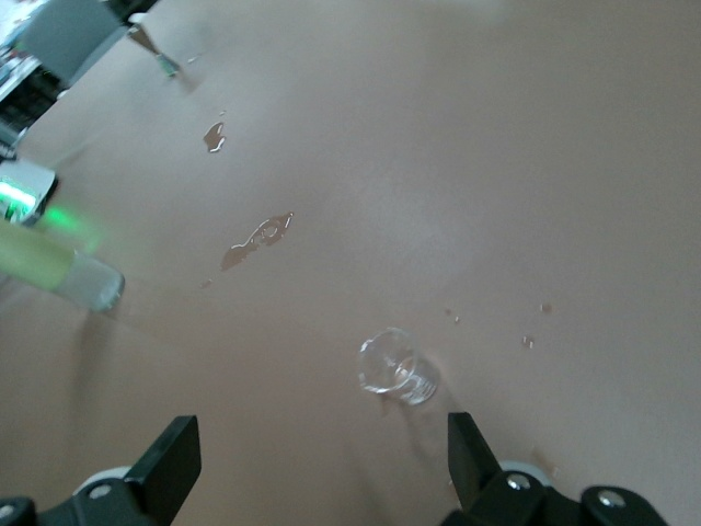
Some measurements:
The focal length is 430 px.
What distance separates pixel column 100, row 328 from the camera? I need it in centimetres. Round it.
66 cm
From pixel column 471, row 299, how far is pixel column 84, row 390? I need it in centimetres. Round it.
55 cm
Less than 30 cm between the lens and pixel column 84, row 390? Yes or no?
no
